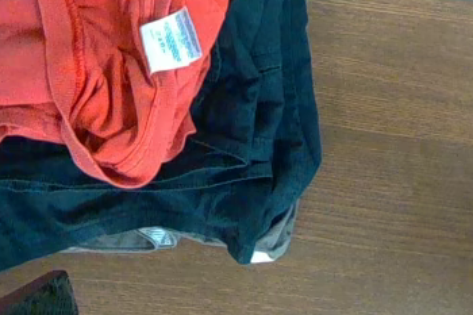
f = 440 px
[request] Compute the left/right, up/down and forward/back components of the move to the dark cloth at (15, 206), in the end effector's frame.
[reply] left 19.1 cm, down 10.3 cm and forward 17.8 cm
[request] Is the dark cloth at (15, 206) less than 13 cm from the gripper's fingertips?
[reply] no
